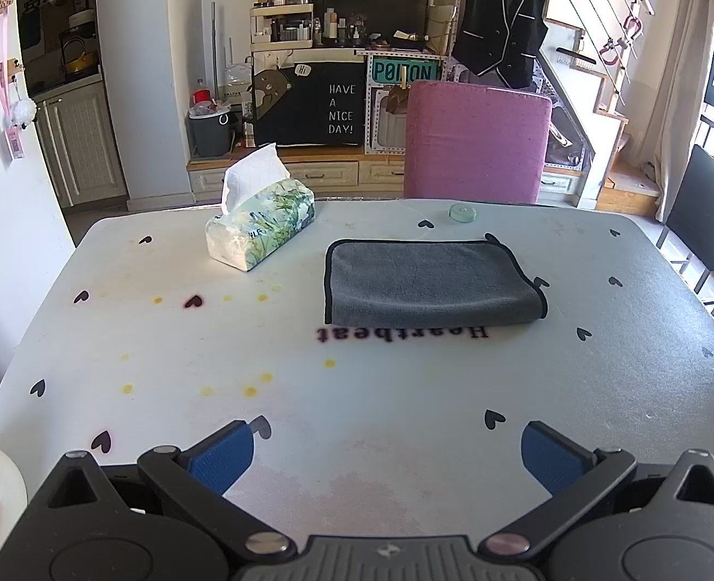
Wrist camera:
The real-world distance between the surface at (152, 354) and the surface at (297, 298) is approximately 0.7 ft.
The real-world distance between the surface at (134, 119) and the surface at (387, 163) is approximately 4.8 ft.
The real-world distance between the surface at (641, 169) and the surface at (529, 132) is approximately 4.9 ft.
Of the surface at (152, 354) and the surface at (641, 169), the camera is farther from the surface at (641, 169).
From the viewpoint of this photo, the surface at (387, 163) is 7.2 ft away.
The surface at (529, 132) is more remote from the camera than the surface at (297, 298) by 4.3 ft.
The image puts the surface at (134, 119) at a depth of 6.2 ft.
The depth of the surface at (430, 406) is 1.4 ft.
